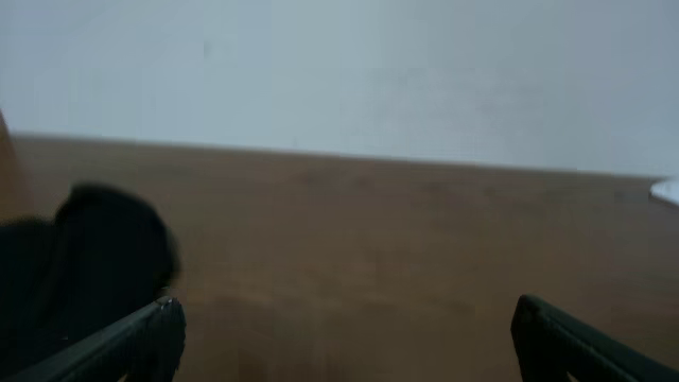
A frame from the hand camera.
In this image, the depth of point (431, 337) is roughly 301 millimeters.
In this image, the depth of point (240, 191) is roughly 495 millimeters.
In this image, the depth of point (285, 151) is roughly 629 millimeters.
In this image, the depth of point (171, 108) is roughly 592 millimeters.
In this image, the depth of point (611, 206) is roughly 550 millimeters.
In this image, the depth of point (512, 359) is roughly 289 millimeters.
